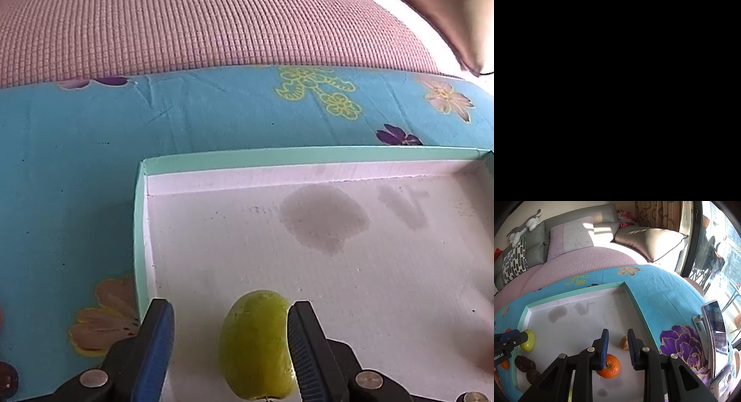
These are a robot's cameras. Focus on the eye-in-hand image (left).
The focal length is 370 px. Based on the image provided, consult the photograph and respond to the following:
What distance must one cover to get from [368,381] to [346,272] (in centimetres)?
14.0

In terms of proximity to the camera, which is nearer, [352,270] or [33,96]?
[352,270]

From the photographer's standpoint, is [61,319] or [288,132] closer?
[61,319]

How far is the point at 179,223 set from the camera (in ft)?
0.693

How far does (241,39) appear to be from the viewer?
0.362 meters

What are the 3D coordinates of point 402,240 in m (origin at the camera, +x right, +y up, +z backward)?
(0.106, -0.026, -0.234)

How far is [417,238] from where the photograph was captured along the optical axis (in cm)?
23.8

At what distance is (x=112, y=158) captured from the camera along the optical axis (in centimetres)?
23.3

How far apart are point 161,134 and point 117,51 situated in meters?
0.139

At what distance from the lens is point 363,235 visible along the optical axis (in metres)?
0.230

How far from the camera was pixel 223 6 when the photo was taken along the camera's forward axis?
38.1 cm

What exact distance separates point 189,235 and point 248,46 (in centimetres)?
24.0

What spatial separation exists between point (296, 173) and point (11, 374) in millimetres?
204

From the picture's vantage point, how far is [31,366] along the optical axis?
149 mm

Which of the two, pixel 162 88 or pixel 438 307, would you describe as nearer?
pixel 438 307

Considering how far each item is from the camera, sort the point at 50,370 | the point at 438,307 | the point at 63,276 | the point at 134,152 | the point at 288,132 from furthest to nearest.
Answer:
the point at 288,132, the point at 134,152, the point at 438,307, the point at 63,276, the point at 50,370

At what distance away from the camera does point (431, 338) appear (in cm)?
19.4

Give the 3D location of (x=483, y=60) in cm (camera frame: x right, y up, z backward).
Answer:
(36.9, 22.0, -45.4)

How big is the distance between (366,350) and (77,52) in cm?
34.8

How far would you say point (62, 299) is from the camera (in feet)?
0.573

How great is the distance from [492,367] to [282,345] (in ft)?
0.538

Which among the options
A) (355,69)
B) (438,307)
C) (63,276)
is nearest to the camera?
(63,276)

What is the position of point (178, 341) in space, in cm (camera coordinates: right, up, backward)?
(-3.4, -7.0, -17.1)
